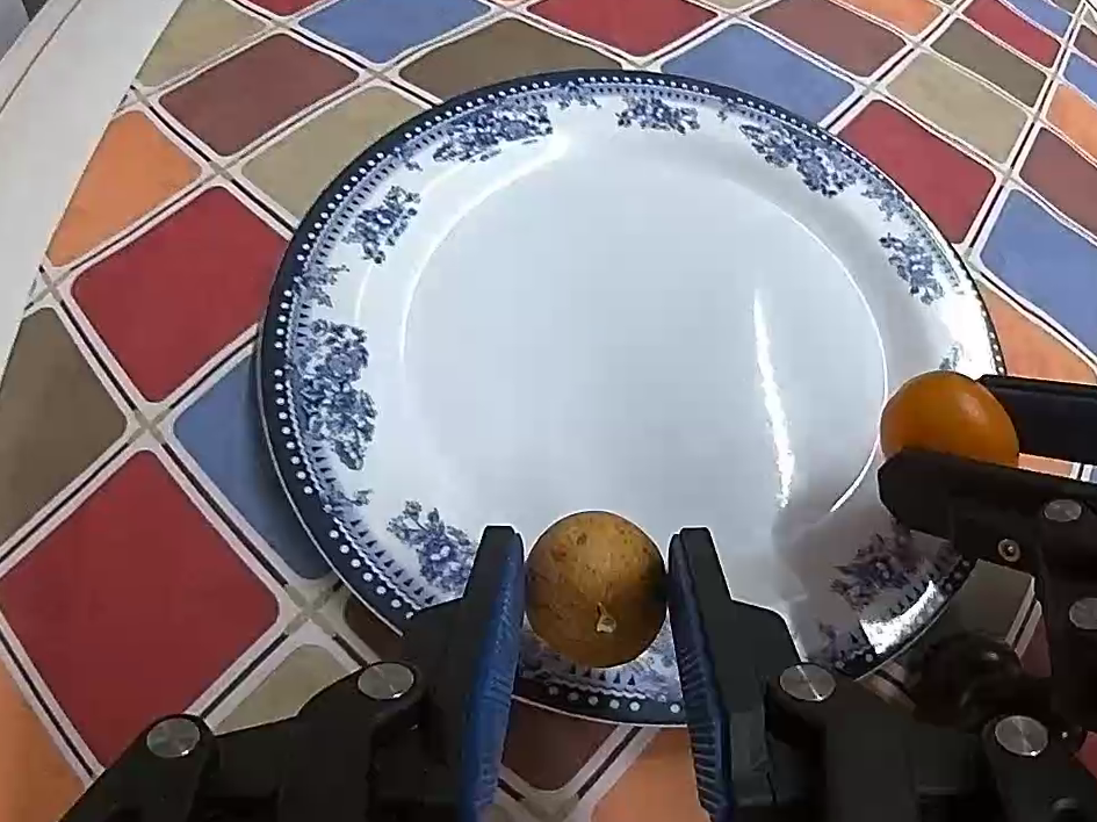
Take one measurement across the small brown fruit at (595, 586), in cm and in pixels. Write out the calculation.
True size ≈ 2.8 cm
Opposite edges: (595, 512), (595, 667)
Size in pixels = 667 - 512 = 155 px
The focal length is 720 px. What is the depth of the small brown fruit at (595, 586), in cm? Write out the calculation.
Distance = focal length · true size / size in pixels = 720 · 2.8 / 155 = 13.0 cm
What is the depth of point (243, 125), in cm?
24.6
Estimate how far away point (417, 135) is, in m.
0.228
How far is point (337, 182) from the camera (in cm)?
21.1
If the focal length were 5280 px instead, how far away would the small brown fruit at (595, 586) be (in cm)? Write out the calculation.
Distance = focal length · true size / size in pixels = 5280 · 2.8 / 155 = 95.4 cm
